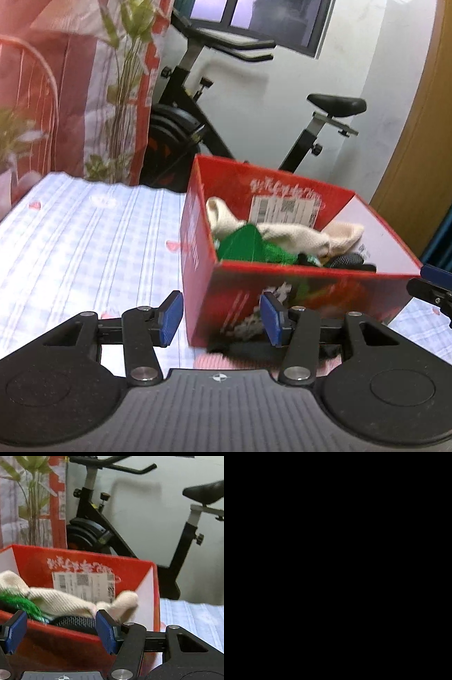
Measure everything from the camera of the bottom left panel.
<question>Verify: the cream cloth seen at (66, 599) has smaller depth from the camera than the black exercise bike seen at (105, 525).
1) Yes
2) No</question>
<answer>1</answer>
<question>Compared with the spot at pixel (182, 583), is the spot at pixel (93, 575) farther from the camera?
1) Yes
2) No</question>
<answer>2</answer>
<question>How distant is the black exercise bike seen at (105, 525) from the cream cloth seen at (66, 599)?
1) 32.4in
2) 7.3in
3) 15.3in</question>
<answer>1</answer>
